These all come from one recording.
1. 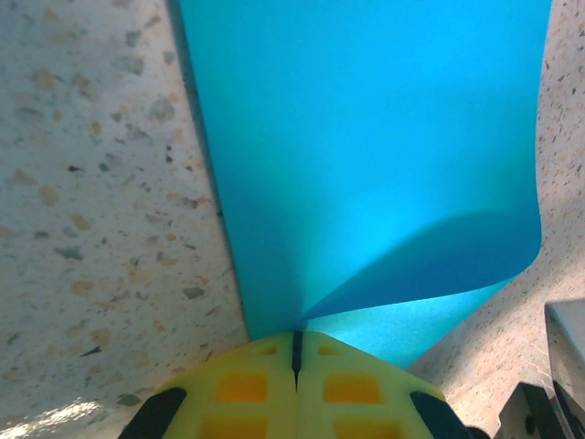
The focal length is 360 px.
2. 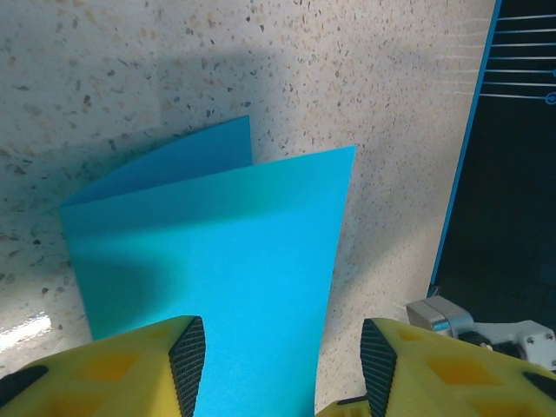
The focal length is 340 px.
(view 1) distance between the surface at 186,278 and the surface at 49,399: 3.1 cm
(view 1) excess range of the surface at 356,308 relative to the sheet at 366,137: 2.2 cm
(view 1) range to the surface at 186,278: 6.8 cm
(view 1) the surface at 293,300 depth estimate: 8.5 cm
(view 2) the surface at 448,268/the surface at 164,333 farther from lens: the surface at 448,268
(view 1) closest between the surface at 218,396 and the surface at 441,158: the surface at 218,396
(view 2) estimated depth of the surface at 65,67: 8.8 cm
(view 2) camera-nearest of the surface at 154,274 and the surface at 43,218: the surface at 43,218
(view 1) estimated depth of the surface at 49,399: 6.3 cm
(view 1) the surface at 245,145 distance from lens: 6.2 cm
